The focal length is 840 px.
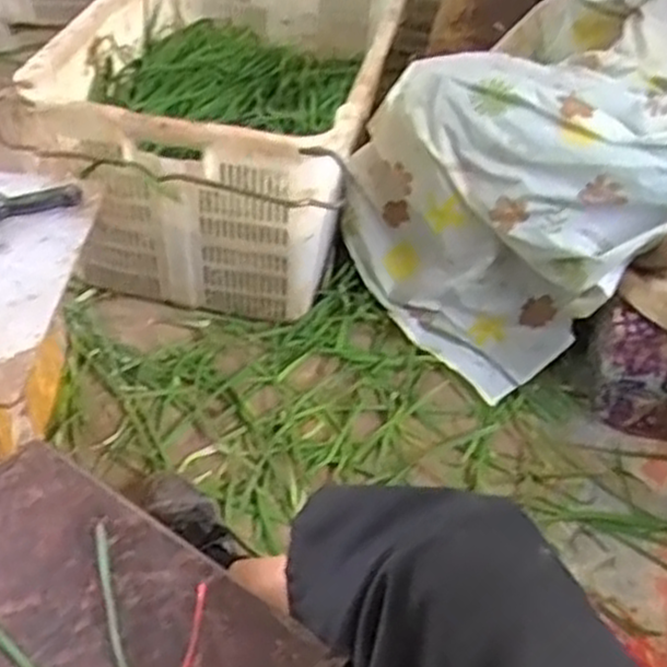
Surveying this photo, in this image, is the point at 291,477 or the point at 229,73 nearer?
the point at 291,477

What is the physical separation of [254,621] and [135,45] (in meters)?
1.025

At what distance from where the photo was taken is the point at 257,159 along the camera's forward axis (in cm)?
106.4

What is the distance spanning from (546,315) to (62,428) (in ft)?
2.425

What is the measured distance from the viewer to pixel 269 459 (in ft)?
3.724

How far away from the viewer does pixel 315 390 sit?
48.54 inches

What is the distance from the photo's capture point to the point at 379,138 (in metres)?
1.139

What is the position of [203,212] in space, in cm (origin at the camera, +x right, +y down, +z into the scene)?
(-17.9, -16.7, 115.8)

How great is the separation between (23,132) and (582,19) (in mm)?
755

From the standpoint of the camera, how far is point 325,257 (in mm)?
1285

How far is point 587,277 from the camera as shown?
43.78 inches

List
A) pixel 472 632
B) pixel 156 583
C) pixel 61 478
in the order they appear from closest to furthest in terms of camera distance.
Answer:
pixel 472 632, pixel 156 583, pixel 61 478

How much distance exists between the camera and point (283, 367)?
49.93 inches

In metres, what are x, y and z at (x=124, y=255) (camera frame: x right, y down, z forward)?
(-0.320, -0.120, 1.281)

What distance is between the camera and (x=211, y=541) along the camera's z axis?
0.944m

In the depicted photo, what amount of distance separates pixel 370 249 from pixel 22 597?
29.71 inches

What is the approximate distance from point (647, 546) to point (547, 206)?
0.467 metres

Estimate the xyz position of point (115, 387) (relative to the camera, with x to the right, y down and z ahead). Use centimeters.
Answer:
(-31.4, 7.8, 121.0)

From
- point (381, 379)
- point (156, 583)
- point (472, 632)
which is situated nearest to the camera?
point (472, 632)

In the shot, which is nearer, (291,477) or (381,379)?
(291,477)

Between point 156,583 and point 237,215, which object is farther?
point 237,215

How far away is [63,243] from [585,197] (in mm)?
629

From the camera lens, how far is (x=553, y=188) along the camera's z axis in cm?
104.0
